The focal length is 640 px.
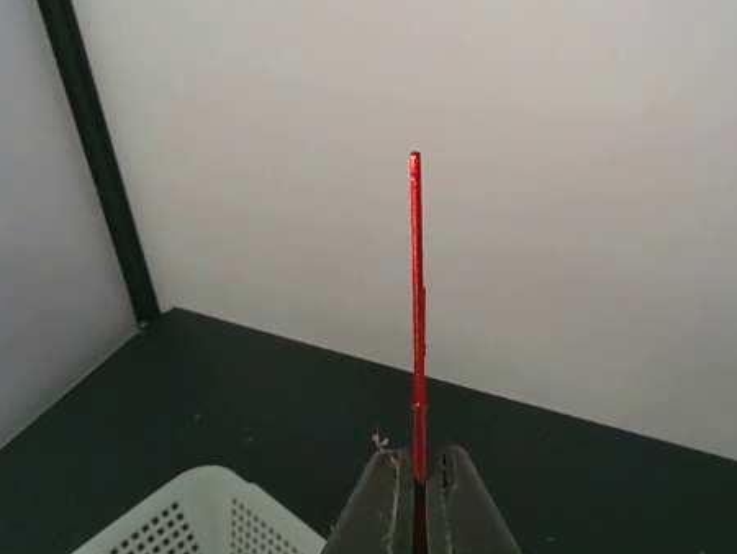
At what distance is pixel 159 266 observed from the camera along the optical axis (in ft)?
3.314

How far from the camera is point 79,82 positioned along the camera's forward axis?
83.9 centimetres

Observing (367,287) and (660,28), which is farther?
(367,287)

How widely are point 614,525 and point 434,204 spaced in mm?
395

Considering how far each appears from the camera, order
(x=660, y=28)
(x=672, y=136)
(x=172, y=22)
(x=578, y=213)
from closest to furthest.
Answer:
(x=660, y=28)
(x=672, y=136)
(x=578, y=213)
(x=172, y=22)

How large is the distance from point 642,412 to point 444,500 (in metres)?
0.758

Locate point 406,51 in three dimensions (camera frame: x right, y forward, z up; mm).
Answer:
(39, 636, 226)

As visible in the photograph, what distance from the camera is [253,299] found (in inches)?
37.50

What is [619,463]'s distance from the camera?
2.410 ft

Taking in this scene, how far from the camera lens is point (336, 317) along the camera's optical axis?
895 mm

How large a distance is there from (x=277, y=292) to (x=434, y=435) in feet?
0.990

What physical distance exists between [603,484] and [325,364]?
0.394 m

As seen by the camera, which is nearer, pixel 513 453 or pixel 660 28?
pixel 660 28

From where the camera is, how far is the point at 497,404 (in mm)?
823

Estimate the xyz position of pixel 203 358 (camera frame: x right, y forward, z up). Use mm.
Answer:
(-235, 935, -116)

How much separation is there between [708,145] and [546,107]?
0.490 feet

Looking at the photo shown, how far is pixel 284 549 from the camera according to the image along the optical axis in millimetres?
588

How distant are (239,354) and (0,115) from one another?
0.429 m

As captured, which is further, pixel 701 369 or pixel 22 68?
pixel 22 68

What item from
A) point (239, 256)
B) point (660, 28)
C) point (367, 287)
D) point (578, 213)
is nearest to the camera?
point (660, 28)

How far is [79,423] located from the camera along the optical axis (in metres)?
0.845

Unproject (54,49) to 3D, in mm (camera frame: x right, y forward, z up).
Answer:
(-397, 818, 288)

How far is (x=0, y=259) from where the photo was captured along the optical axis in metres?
0.823
